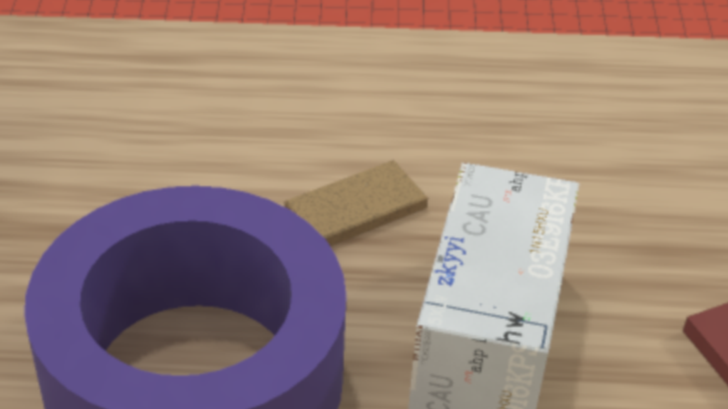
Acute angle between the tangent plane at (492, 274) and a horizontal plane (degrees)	0
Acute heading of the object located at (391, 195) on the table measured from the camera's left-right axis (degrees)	31
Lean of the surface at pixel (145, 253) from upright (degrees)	0
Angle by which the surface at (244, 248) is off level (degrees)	90
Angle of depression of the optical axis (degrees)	43
